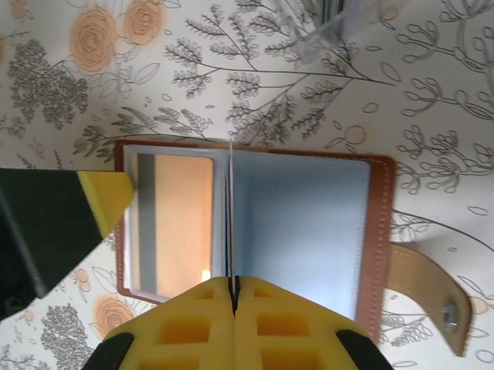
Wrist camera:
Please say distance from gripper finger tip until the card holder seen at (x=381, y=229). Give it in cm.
8.7 cm
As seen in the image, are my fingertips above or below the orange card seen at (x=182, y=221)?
Below
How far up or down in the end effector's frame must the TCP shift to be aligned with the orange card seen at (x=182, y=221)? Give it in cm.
Down: 3.2 cm
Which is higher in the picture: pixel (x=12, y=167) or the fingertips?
Pixel (x=12, y=167)
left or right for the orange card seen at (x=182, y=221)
Left
